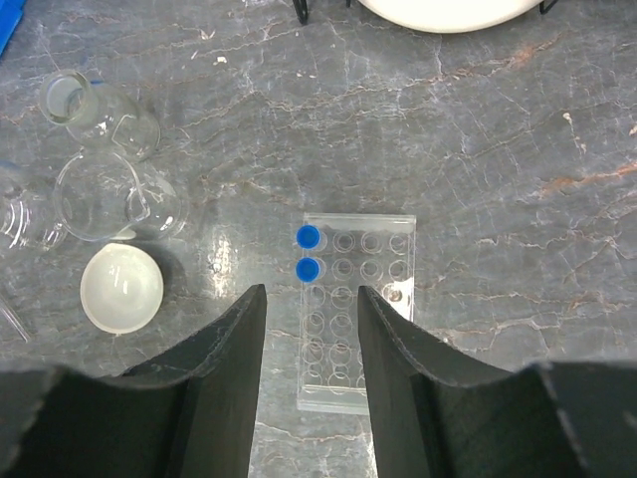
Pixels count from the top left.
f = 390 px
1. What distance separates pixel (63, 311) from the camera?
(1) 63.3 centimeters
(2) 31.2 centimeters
(2) 31.2 centimeters
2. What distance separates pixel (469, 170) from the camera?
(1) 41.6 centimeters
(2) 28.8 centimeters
(2) 28.8 centimeters
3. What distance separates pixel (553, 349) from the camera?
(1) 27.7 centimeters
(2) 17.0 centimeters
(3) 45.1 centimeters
(1) 27.7 centimeters
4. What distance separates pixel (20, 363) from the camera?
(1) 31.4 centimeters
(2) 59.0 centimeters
(1) 31.4 centimeters
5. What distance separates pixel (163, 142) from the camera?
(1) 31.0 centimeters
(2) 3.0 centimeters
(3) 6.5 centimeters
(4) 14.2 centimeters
(1) 31.0 centimeters
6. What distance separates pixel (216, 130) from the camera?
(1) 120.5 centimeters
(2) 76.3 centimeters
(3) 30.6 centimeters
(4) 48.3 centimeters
(3) 30.6 centimeters
